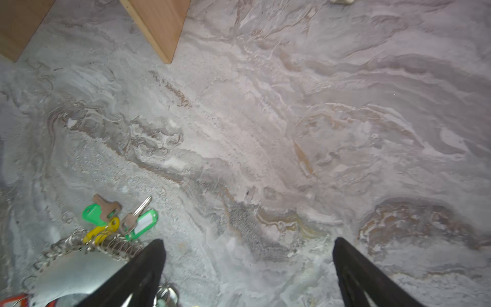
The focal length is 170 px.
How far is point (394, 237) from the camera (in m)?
0.196
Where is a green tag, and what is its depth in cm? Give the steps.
Pixel: (147, 220)
Edges: (126, 238), (156, 212)
Size in the image = sqrt((156 - 126)^2 + (238 - 212)^2) = 40 px
Actual size: about 5.1 cm
Distance = focal length * actual size / size in the image = 170 * 5.1 / 40 = 21.7 cm
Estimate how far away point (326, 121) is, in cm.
24.9
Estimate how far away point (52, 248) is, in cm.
24.3
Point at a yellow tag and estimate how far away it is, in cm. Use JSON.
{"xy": [111, 227], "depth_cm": 23.8}
